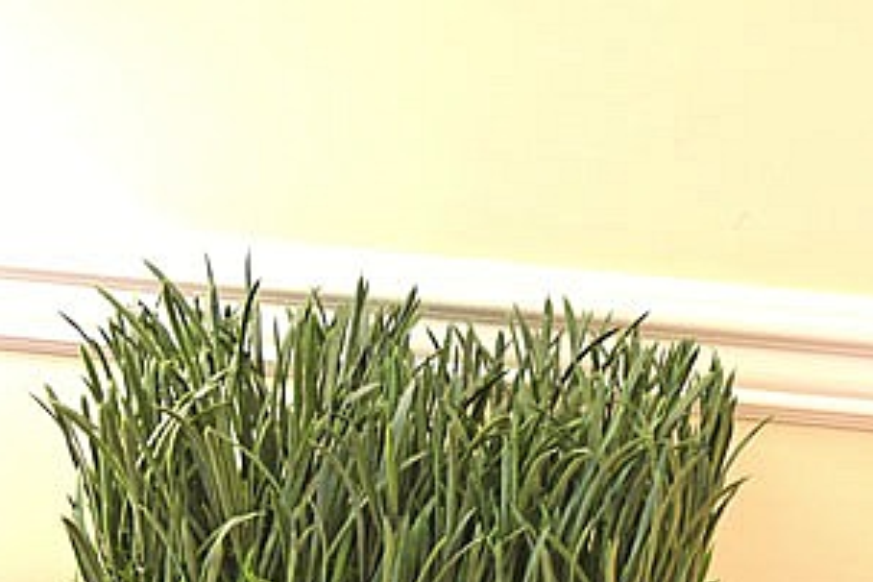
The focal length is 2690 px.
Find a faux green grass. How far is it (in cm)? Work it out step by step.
Position in the image: (399, 499)
Edges: (70, 453), (710, 534)
Apparent size = √((710 − 70)² + (534 − 453)²) = 645 px
Actual size ≈ 29.4 cm
Depth = focal length × actual size ÷ apparent size = 2690 × 29.4 ÷ 645 = 122.6 cm
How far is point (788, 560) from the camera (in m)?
1.436
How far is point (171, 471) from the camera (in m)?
1.208
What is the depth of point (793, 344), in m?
1.369
